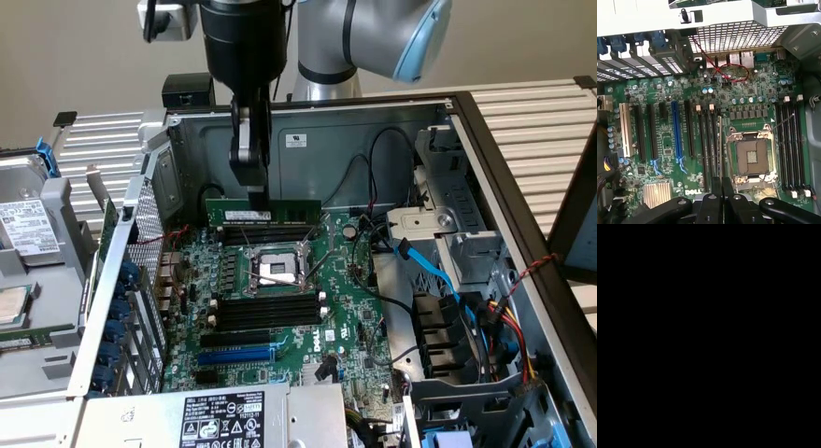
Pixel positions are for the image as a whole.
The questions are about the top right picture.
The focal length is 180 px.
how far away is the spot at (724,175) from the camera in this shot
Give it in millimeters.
293 mm
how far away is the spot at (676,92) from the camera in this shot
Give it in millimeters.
299 mm
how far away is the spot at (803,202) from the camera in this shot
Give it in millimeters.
295 mm
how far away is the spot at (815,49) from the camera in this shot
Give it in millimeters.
208 mm
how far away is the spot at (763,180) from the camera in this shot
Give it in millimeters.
291 mm
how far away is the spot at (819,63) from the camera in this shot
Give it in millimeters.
243 mm
